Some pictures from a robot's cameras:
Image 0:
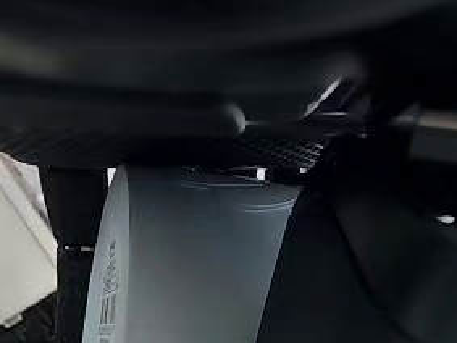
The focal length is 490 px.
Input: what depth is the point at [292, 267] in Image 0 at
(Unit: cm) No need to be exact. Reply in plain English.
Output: The depth at the point at [292, 267] in Image 0 is 7 cm.
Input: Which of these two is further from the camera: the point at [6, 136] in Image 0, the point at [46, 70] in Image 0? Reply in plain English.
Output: Comparing the point at [6, 136] in Image 0 with the point at [46, 70] in Image 0, the object at greater depth is the point at [6, 136] in Image 0.
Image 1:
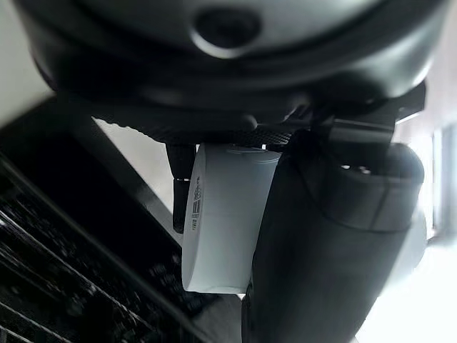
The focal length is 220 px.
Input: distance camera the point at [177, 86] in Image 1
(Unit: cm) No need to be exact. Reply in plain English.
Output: The camera sees the point at [177, 86] in Image 1 at a depth of 5 cm.
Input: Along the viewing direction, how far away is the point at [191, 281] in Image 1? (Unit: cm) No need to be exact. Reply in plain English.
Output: The camera sees the point at [191, 281] in Image 1 at a depth of 9 cm.
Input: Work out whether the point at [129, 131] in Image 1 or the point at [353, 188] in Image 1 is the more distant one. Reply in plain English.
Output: Between the point at [353, 188] in Image 1 and the point at [129, 131] in Image 1, the one that lies farther from the camera is the point at [129, 131] in Image 1.
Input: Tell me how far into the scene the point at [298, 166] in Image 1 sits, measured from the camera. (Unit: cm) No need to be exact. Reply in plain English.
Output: The point at [298, 166] in Image 1 has a depth from the camera of 6 cm.
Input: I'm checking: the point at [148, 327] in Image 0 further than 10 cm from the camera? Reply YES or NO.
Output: NO
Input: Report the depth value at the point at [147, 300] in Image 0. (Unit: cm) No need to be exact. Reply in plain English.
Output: Looking through the camera, the point at [147, 300] in Image 0 is about 8 cm away.
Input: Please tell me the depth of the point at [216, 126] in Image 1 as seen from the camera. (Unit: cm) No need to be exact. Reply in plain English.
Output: The image puts the point at [216, 126] in Image 1 at a depth of 6 cm.
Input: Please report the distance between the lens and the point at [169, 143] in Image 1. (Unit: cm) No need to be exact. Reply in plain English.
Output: The point at [169, 143] in Image 1 has a depth from the camera of 11 cm.
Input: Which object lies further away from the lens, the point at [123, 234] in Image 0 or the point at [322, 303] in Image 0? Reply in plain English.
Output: Of the point at [123, 234] in Image 0 and the point at [322, 303] in Image 0, the camera is farther from the point at [123, 234] in Image 0.
